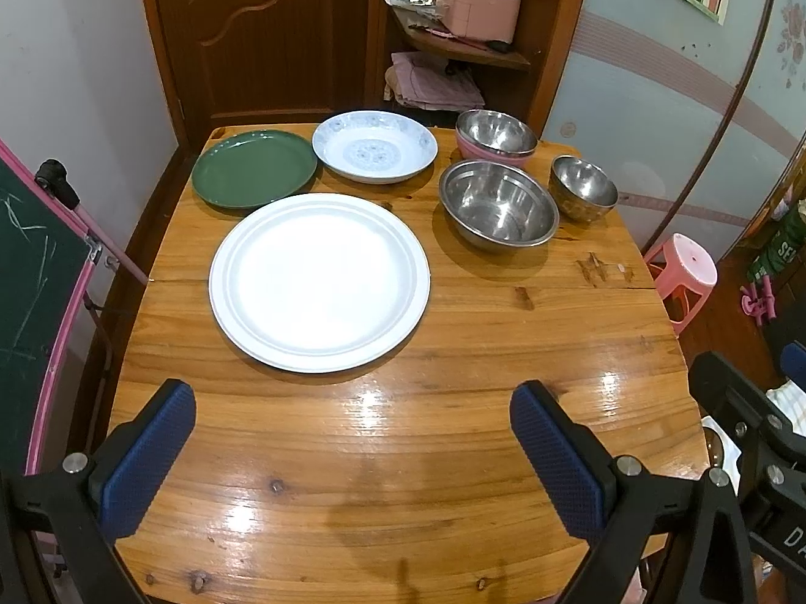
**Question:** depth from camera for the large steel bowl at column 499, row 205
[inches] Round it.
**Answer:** 18 inches

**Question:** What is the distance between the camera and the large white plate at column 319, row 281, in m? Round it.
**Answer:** 0.39 meters

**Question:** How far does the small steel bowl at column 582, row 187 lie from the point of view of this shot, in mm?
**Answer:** 456 millimeters

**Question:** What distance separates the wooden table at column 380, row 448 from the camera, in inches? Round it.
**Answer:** 11 inches

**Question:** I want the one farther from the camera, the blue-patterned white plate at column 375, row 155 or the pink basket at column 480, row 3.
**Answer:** the pink basket

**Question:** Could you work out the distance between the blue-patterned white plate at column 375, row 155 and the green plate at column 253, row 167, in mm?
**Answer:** 173 millimeters

